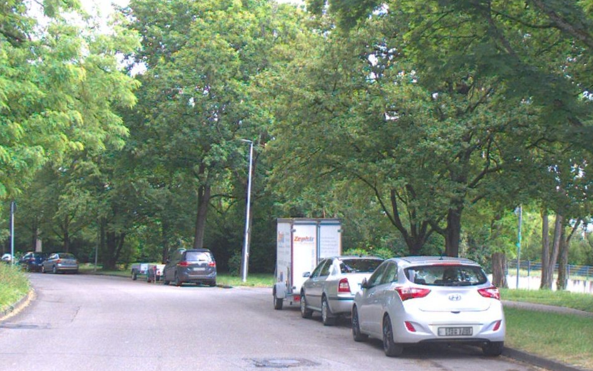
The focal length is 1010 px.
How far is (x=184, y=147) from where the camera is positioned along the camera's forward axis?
160ft

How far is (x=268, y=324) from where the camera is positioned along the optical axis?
21432 mm

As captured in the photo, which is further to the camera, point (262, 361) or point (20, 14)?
point (20, 14)

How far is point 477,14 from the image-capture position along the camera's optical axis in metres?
19.0

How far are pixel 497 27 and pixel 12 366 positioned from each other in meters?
13.7

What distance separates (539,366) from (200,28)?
111 feet

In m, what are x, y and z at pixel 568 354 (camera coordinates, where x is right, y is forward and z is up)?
(3.76, 13.79, -2.22)

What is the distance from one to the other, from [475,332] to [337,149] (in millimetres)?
14631

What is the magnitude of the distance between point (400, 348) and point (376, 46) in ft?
41.7

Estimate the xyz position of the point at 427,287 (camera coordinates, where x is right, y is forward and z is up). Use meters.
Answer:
(1.94, 14.86, -1.44)

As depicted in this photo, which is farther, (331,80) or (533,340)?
(331,80)

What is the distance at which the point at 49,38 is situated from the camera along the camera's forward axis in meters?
27.1

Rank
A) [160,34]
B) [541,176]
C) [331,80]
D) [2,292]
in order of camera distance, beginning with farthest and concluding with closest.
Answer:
[160,34], [541,176], [331,80], [2,292]

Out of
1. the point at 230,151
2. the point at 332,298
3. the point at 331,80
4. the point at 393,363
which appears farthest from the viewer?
the point at 230,151

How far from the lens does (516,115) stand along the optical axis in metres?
24.4

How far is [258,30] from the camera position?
4893 centimetres

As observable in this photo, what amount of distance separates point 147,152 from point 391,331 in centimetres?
3525

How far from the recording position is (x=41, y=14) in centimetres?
2890

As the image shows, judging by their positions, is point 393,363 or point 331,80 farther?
point 331,80

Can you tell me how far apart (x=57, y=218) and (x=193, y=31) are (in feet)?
119

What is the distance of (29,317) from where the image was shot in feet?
74.8

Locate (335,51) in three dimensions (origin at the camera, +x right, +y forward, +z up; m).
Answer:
(0.94, 24.54, 3.06)

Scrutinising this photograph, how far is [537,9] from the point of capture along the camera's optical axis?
16.8 meters
